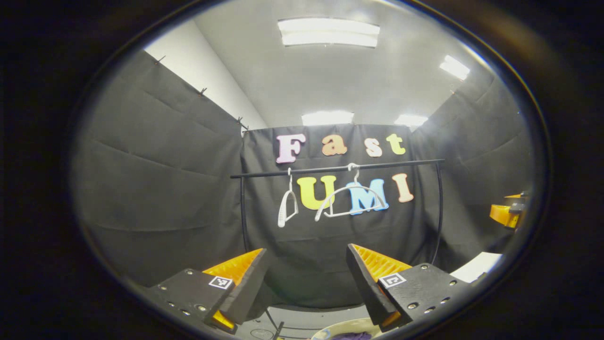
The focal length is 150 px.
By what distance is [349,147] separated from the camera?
142.9cm

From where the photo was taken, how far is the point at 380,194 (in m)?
1.209

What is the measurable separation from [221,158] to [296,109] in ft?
7.733

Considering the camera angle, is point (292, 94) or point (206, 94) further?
point (292, 94)

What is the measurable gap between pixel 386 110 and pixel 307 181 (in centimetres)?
293.2

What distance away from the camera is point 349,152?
55.37 inches

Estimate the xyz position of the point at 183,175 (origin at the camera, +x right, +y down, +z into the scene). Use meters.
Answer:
(-0.737, 0.024, 0.732)

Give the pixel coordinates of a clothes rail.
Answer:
(337,168)

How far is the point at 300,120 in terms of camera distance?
11.306 feet

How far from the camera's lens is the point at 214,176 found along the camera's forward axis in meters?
1.007

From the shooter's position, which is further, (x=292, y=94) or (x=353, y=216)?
(x=292, y=94)

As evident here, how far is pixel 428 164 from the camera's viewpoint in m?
1.059

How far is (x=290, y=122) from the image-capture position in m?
3.522

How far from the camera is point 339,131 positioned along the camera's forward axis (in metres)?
1.503

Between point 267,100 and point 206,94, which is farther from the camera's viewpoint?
point 267,100

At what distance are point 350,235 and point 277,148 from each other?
3.680ft

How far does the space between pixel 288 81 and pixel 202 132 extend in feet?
5.981

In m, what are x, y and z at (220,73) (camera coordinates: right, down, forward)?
(-1.052, -1.440, 1.324)
